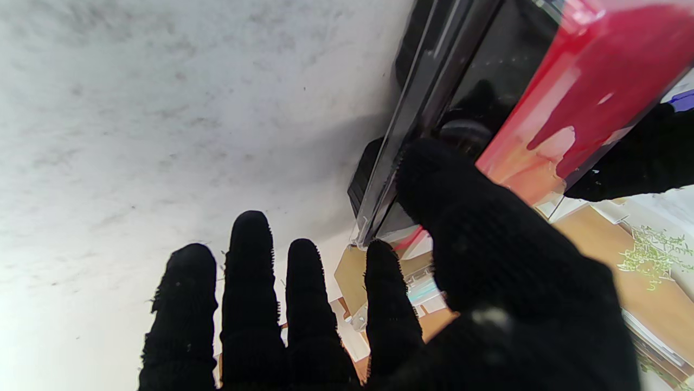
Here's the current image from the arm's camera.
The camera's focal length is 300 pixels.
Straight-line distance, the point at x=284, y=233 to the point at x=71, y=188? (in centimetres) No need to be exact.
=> Looks like 11cm.
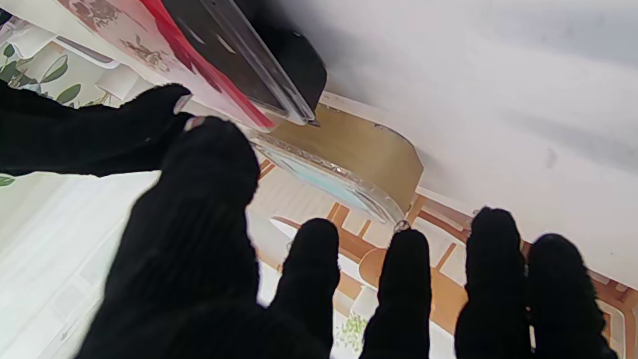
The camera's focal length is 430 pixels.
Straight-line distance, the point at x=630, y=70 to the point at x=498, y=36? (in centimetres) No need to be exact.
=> Looks like 5cm.
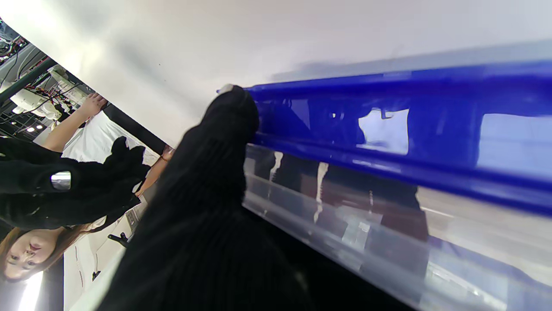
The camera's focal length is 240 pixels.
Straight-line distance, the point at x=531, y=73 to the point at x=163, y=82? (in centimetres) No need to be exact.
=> Looks like 26cm.
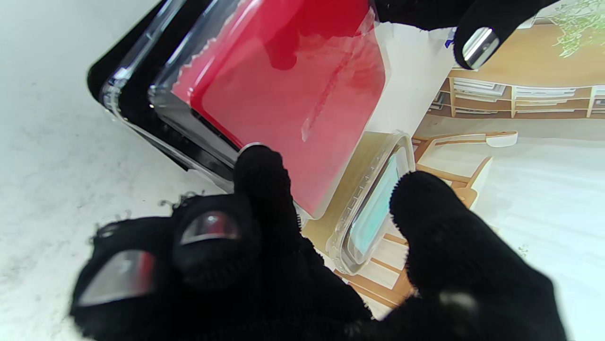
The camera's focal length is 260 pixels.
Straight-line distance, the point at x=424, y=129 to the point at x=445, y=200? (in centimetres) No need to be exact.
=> Looks like 61cm.
